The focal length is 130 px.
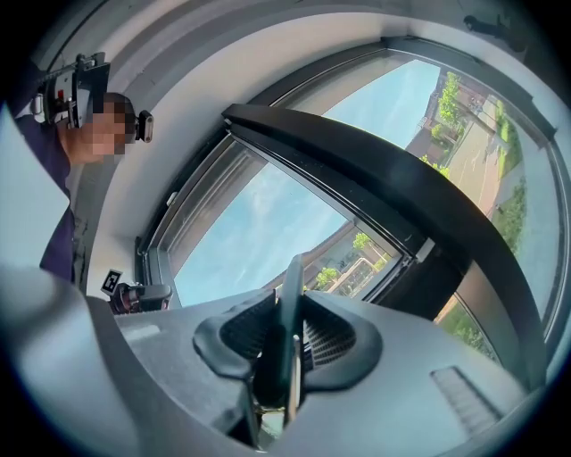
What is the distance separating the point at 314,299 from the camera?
8.9 cm

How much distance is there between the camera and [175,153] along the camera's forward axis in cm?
45.7

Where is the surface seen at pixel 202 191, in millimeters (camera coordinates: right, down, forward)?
(-400, -164, 556)

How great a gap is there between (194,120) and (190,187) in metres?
0.298

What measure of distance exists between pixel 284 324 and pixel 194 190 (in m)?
0.661

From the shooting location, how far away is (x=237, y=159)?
526mm

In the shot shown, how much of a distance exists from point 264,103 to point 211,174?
0.405 metres

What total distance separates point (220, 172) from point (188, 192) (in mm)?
171

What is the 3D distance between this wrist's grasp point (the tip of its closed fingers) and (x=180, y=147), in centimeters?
71.8

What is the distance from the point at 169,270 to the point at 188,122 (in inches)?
27.11

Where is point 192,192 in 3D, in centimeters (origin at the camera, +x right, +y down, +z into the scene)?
(-44.0, -15.7, 53.0)

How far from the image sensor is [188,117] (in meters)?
0.396

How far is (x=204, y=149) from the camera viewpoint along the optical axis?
0.435 metres

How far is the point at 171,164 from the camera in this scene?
477mm

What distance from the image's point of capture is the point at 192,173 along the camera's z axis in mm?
456

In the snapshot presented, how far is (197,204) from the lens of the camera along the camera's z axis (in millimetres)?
570

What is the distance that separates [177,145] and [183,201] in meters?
0.255

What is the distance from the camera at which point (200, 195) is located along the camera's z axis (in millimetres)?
558

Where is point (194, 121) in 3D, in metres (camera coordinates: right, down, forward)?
(-0.405, -0.449, 0.426)
